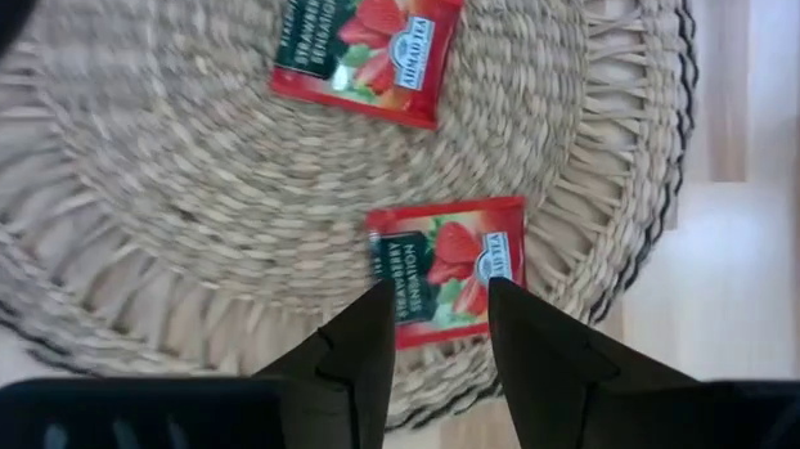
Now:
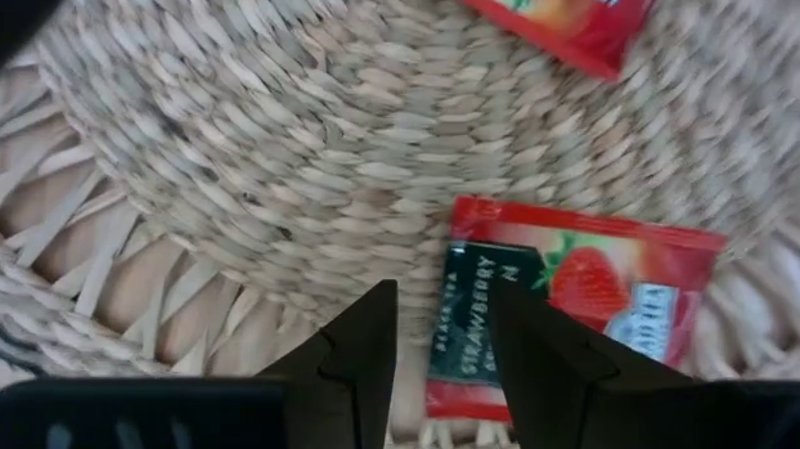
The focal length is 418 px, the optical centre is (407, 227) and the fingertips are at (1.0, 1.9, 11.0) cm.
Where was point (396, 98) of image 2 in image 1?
[317, 166]
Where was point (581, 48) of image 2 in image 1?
[412, 114]
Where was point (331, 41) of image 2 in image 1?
[272, 145]
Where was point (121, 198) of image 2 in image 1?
[164, 268]
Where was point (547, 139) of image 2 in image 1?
[409, 168]
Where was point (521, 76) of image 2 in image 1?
[384, 137]
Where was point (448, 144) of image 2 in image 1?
[354, 185]
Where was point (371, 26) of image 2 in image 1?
[293, 131]
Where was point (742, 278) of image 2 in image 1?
[547, 217]
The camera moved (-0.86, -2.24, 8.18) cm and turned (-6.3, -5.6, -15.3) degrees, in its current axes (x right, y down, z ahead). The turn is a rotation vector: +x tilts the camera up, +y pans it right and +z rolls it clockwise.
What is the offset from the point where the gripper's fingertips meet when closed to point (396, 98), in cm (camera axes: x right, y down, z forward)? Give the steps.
Same point in image 1: (317, 166)
Lens distortion: small
With the camera's turn undone = (317, 166) rotated by (6.3, 5.6, 15.3) degrees = (382, 103)
Shift in x = 382 − 396 = -14 px
Pixels from centre = 382 − 407 = -25 px
Depth = (focal length × move right − pixels from centre × move ahead) ÷ shift = (418 × (-0.86) − (-25) × 8.18) ÷ (-14) = (-359.48 − (-204.5)) ÷ (-14) = -154.98 ÷ (-14) = 11.1 cm
Right of the camera = (x − centre x) × depth ÷ focal length = (396 − 407) × 11.1 ÷ 418 = -0.3 cm
Down from the camera = (y − centre y) × depth ÷ focal length = (98 − 227) × 11.1 ÷ 418 = -3.4 cm
Offset = (right, down, depth) − fingertips = (-0.3, -3.4, 11.1) − (1.0, 1.9, 11.0) = (-1.3, -5.3, 0.1) cm
Between the fingers? no
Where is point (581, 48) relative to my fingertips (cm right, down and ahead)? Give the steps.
Same point in image 1: (412, 114)
Lens distortion: small
With the camera's turn undone = (412, 114) rotated by (6.3, 5.6, 15.3) degrees = (491, 73)
Shift in x = 491 − 581 = -90 px
Pixels from centre = 491 − 407 = 84 px
Depth = (focal length × move right − pixels from centre × move ahead) ÷ shift = (418 × (-0.86) − 84 × 8.18) ÷ (-90) = (-359.48 − 687.12) ÷ (-90) = -1046.6 ÷ (-90) = 11.6 cm
Right of the camera = (x − centre x) × depth ÷ focal length = (581 − 407) × 11.6 ÷ 418 = 4.8 cm
Down from the camera = (y − centre y) × depth ÷ focal length = (48 − 227) × 11.6 ÷ 418 = -5.0 cm
Offset = (right, down, depth) − fingertips = (4.8, -5.0, 11.6) − (1.0, 1.9, 11.0) = (3.8, -6.9, 0.6) cm
Between the fingers? no
